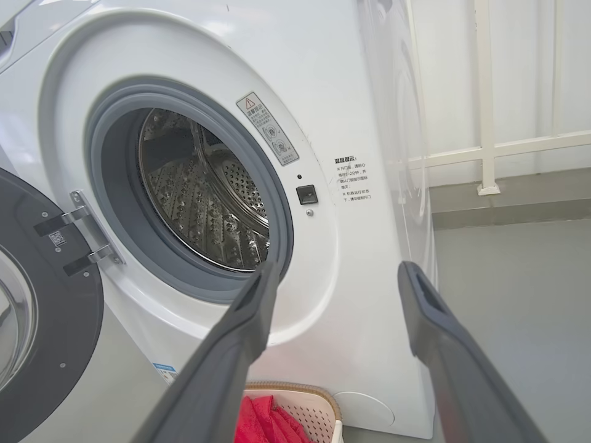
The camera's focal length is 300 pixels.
Tell me if the surface at (588, 286) is nearer to the camera than 0.41m.
a: No
b: Yes
a
Could you estimate how far the surface at (258, 399) is from the camera?
a: 0.51m
b: 0.12m
c: 1.02m
d: 0.25m
a
How far is the surface at (271, 407) from me, looking through this camera?
a: 0.26m
b: 0.51m
b
